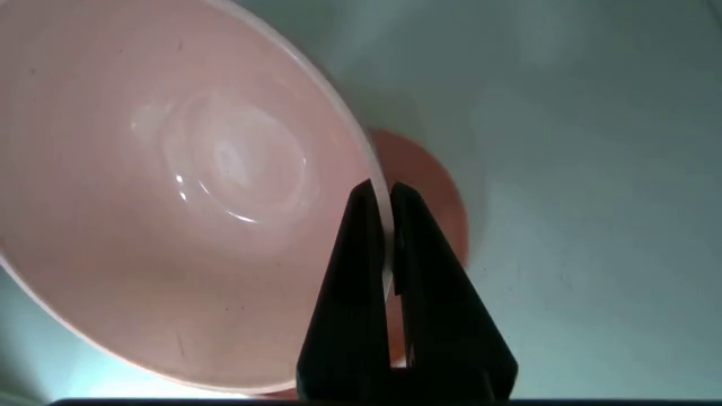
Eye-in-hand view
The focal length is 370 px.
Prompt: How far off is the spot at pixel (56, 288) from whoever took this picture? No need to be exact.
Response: 14 cm.

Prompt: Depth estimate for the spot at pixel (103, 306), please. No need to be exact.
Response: 15 cm.

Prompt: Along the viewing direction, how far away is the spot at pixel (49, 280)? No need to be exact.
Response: 14 cm.

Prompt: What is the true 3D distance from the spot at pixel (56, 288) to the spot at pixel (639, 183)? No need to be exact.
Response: 26 cm.

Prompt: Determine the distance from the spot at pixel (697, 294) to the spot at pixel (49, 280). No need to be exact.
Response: 26 cm.

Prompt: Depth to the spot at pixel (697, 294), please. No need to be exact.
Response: 15 cm.

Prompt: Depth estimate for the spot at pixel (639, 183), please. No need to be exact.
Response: 18 cm.

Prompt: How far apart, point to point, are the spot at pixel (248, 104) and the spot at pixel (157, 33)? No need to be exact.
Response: 4 cm.

